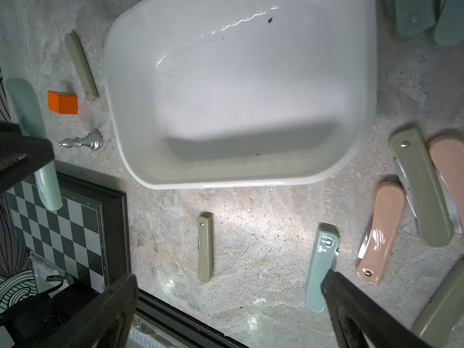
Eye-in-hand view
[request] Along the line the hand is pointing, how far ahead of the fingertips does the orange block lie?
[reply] 26.0 cm
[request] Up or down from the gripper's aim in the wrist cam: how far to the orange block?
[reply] 4.2 cm up
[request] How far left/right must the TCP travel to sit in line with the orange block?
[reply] 26.3 cm left
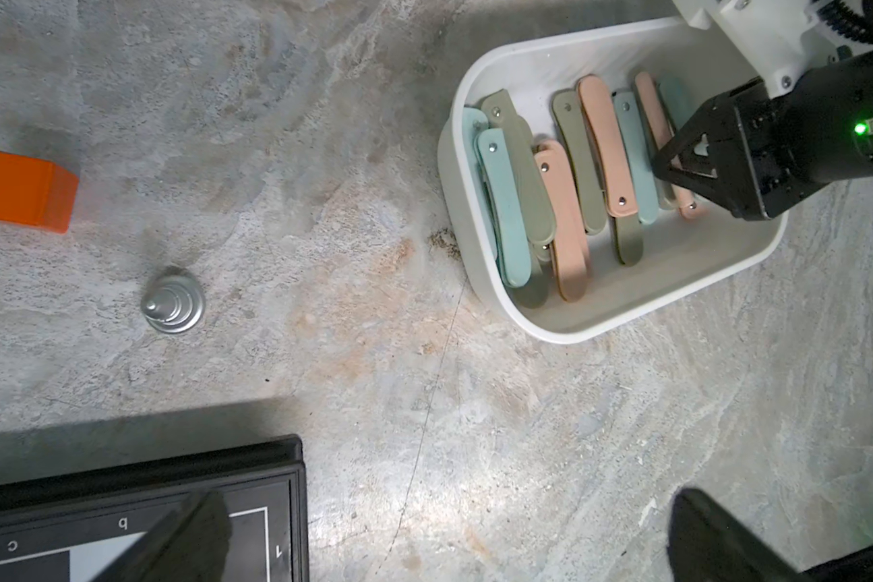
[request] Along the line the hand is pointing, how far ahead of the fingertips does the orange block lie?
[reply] 13.2 cm
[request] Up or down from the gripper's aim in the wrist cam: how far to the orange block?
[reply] 1.9 cm up
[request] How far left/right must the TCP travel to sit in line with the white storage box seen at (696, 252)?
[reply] 18.8 cm right
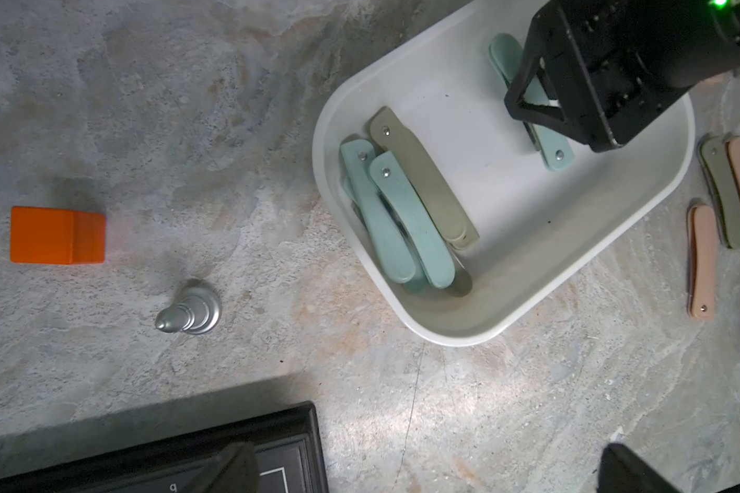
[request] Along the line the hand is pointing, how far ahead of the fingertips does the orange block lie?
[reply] 11.6 cm
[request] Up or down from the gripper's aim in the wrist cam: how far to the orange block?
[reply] 1.3 cm up
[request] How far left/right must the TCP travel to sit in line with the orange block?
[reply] 20.2 cm left
